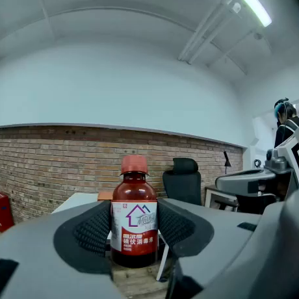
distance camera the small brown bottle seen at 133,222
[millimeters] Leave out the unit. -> 74
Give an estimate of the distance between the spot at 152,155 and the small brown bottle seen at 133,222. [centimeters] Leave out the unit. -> 99.2
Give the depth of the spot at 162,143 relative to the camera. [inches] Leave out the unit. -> 44.2
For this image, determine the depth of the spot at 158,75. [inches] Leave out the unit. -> 40.2
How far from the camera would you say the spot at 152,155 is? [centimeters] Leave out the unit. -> 106.5
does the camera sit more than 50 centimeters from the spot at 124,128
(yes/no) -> Yes.
